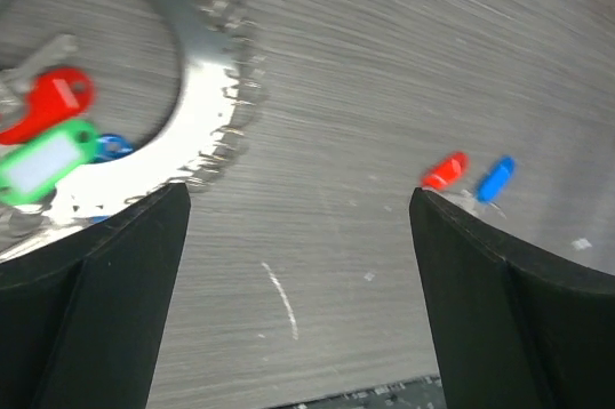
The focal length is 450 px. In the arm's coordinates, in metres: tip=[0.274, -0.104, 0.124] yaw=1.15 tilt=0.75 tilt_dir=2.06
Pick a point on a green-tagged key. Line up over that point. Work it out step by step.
Green-tagged key: pixel (25, 175)
Spot straight below the gripper: (196, 119)
Error right in the picture ≈ -0.082 m
Error up in the picture ≈ -0.011 m
Picture right, in the arm's axes = (cos(yaw), sin(yaw)) = (cos(1.15), sin(1.15)) = (0.408, 0.913)
Picture up, in the arm's axes = (-sin(yaw), cos(yaw)) = (-0.913, 0.408)
Move = error right * picture right + error up * picture up = -0.082 * (0.408, 0.913) + (-0.011) * (-0.913, 0.408) = (-0.023, -0.079) m
Target = tip + move = (0.274, -0.104) + (-0.023, -0.079) = (0.251, -0.183) m
Length of the move = sqrt((-0.023)^2 + (-0.079)^2) = 0.082 m
Lined up before moving (within 0.02 m)? 0.082 >= 0.02, so no
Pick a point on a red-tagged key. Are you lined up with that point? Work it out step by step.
Red-tagged key: pixel (61, 95)
Spot straight below the gripper: (196, 119)
Error right in the picture ≈ -0.063 m
Error up in the picture ≈ 0.020 m
Picture right, in the arm's axes = (cos(yaw), sin(yaw)) = (cos(1.15), sin(1.15)) = (0.408, 0.913)
Picture up, in the arm's axes = (-sin(yaw), cos(yaw)) = (-0.913, 0.408)
Move = error right * picture right + error up * picture up = -0.063 * (0.408, 0.913) + 0.020 * (-0.913, 0.408) = (-0.044, -0.049) m
Target = tip + move = (0.274, -0.104) + (-0.044, -0.049) = (0.230, -0.153) m
Length of the move = sqrt((-0.044)^2 + (-0.049)^2) = 0.066 m
Lined up (within 0.02 m)? 0.066 >= 0.02, so no
